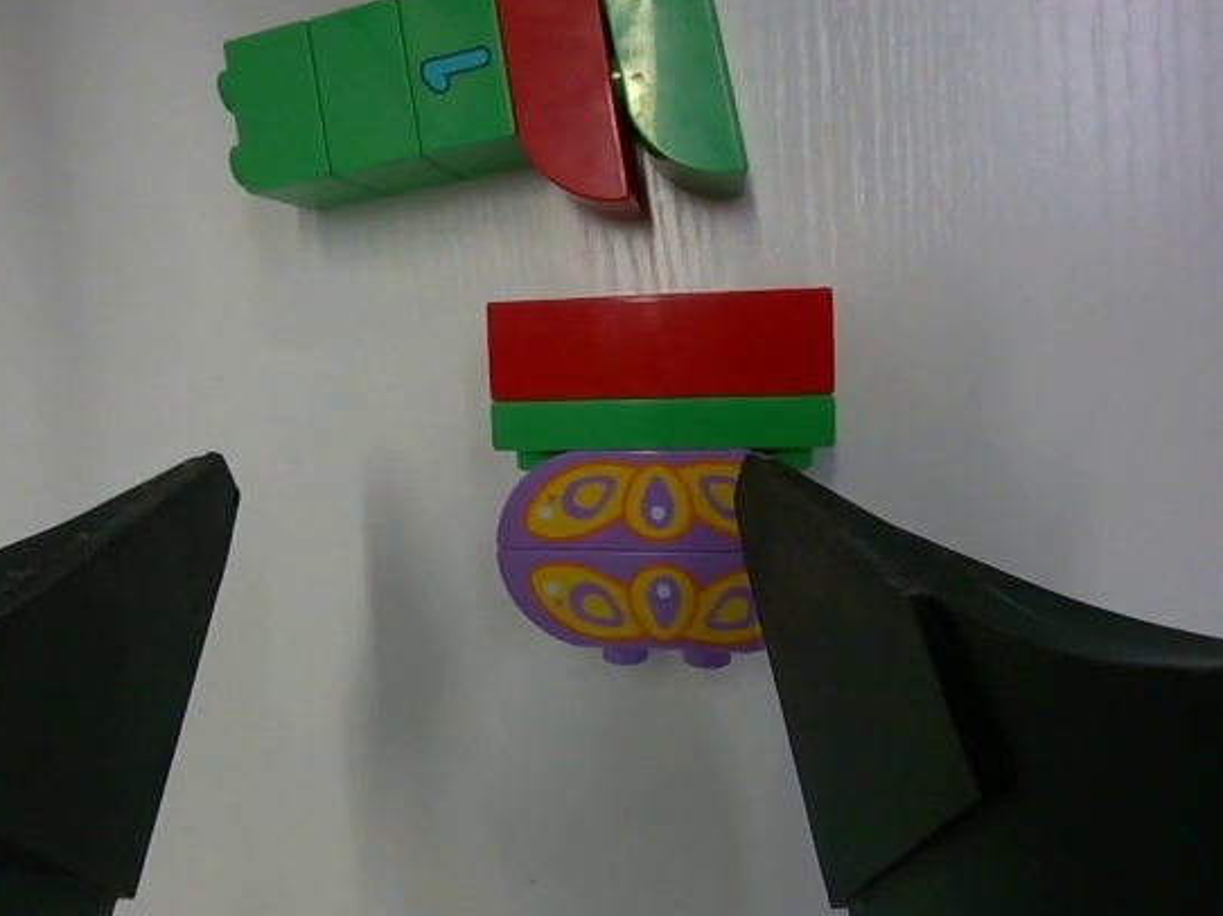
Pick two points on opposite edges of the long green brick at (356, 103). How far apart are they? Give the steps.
True size ≈ 1.8 cm
Edges: (324, 112), (409, 91)
Size in the image = √((409 - 324)² + (112 - 91)²) = 88 px
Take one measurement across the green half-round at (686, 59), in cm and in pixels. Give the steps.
True size ≈ 1.9 cm
Edges: (618, 74), (724, 52)
Size in the image = √((724 - 618)² + (74 - 52)²) = 108 px
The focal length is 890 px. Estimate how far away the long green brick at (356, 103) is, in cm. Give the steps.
Depth = focal length × true size / size in the image = 890 × 1.8 / 88 = 18.2 cm
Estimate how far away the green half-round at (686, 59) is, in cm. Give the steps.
Depth = focal length × true size / size in the image = 890 × 1.9 / 108 = 15.7 cm
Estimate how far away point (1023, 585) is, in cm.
9.2
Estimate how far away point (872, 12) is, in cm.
18.0
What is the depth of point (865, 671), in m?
0.098
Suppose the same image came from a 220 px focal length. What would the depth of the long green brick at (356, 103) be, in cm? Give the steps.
Depth = focal length × true size / size in the image = 220 × 1.8 / 88 = 4.5 cm
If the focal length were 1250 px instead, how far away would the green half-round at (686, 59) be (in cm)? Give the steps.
Depth = focal length × true size / size in the image = 1250 × 1.9 / 108 = 22.0 cm
